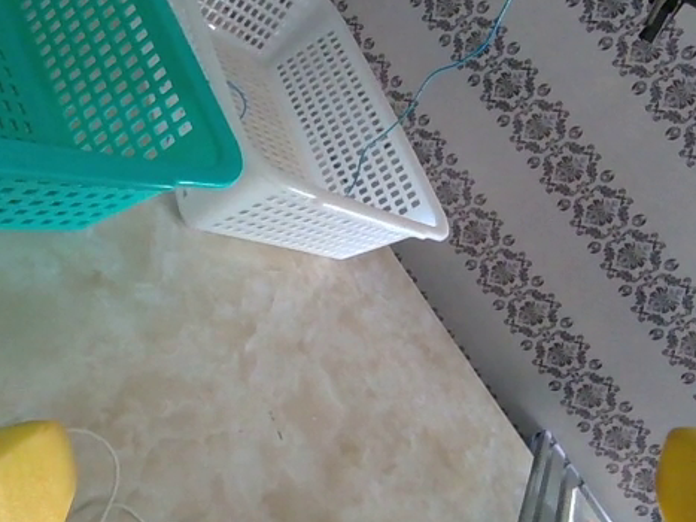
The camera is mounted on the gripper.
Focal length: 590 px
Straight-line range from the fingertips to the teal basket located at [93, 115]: 341 millimeters.
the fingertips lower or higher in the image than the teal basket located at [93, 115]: Lower.
